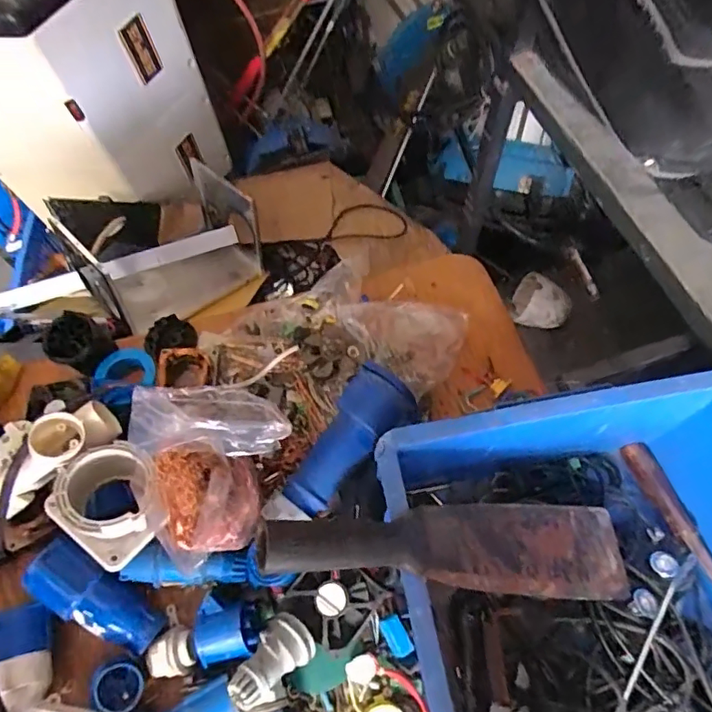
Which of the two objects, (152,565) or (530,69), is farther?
(530,69)

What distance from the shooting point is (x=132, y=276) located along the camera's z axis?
107.2 centimetres

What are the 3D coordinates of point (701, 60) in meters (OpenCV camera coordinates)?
(0.259, -0.222, 0.398)

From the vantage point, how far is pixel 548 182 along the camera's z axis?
47.25 inches

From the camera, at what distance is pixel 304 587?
547 mm

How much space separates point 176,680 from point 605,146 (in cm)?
75.6

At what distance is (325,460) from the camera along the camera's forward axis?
0.581 m

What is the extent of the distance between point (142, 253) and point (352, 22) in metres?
1.220

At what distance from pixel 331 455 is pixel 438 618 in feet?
0.666

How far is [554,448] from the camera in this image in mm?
595

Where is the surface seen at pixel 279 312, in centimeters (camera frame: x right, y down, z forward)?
(-10.7, -6.1, 74.2)

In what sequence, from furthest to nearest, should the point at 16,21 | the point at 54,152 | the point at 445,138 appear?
the point at 445,138, the point at 54,152, the point at 16,21

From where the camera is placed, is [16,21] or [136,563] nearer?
[136,563]

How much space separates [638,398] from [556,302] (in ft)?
2.402

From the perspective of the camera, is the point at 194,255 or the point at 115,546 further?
the point at 194,255

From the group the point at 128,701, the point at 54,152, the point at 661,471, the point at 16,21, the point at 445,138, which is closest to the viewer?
the point at 128,701

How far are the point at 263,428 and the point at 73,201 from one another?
2.927ft

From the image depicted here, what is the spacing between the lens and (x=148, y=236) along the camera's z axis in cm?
118.1

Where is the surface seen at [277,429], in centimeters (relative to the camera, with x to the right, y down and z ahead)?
(-7.1, 6.7, 48.4)

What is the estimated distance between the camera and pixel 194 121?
3.620ft

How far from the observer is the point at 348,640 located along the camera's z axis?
1.730 ft

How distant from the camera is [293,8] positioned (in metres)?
1.170

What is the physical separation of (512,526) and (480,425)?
9.6 centimetres
